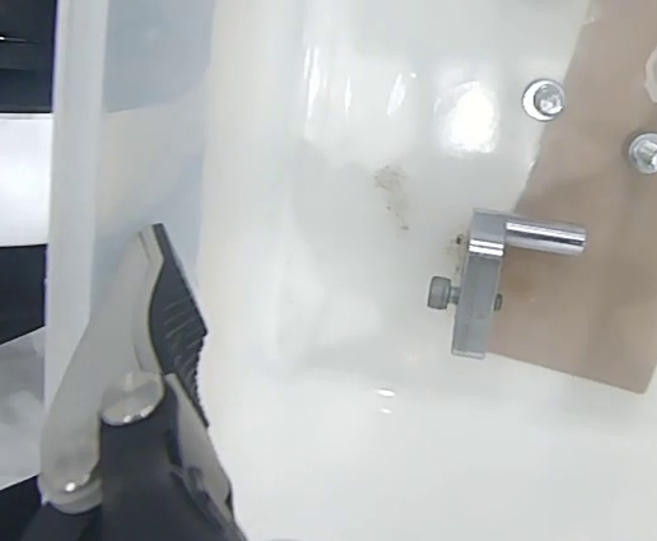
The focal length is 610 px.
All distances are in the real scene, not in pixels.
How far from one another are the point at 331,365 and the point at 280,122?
0.085 metres

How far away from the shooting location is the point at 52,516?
9.3 centimetres

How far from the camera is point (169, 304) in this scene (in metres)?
0.113

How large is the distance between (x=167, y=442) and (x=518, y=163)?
5.34 inches

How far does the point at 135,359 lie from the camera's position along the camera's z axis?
0.330 feet

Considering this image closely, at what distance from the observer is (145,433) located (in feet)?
0.289

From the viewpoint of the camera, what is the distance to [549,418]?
8.25 inches

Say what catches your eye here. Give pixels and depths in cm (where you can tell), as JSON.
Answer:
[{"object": "bracket", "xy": [490, 281], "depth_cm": 19.1}, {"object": "clear bin", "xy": [376, 442]}]

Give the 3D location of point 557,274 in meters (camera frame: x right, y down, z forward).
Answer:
(0.076, 0.001, 0.191)

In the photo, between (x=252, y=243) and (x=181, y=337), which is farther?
(x=252, y=243)

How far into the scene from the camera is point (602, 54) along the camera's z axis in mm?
165

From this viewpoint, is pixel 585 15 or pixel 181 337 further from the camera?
pixel 585 15

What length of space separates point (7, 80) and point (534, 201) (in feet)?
2.223

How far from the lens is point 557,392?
20.6 cm

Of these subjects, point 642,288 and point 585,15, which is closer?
point 585,15

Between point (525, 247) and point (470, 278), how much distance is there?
0.020m

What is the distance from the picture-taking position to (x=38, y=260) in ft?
2.447

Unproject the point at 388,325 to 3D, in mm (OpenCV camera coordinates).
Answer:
(23, 18, 209)
